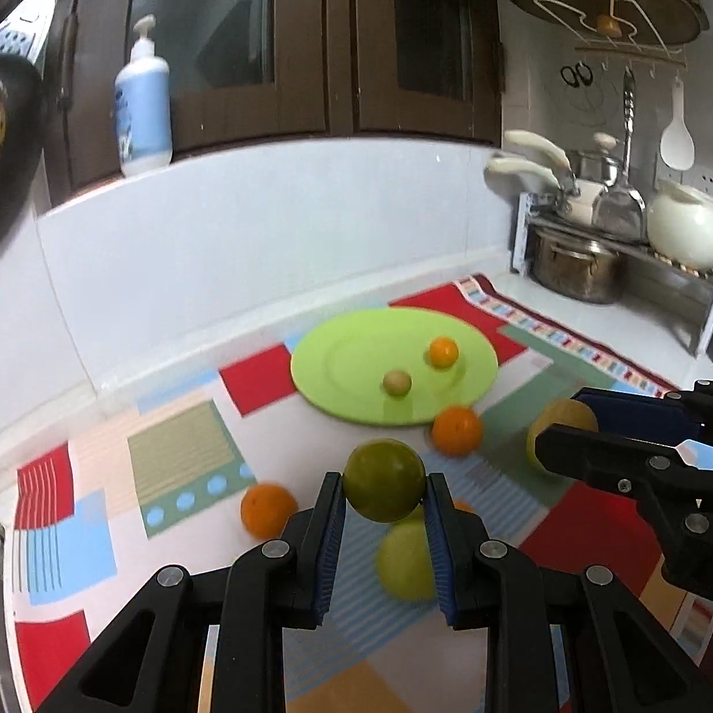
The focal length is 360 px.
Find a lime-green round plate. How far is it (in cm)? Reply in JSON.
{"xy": [341, 363], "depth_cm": 38.5}
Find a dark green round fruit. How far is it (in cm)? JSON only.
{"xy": [382, 475], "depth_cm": 10.6}
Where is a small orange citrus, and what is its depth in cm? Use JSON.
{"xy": [267, 504], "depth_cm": 21.2}
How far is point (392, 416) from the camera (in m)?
0.301
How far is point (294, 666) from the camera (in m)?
0.155
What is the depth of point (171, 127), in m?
0.262
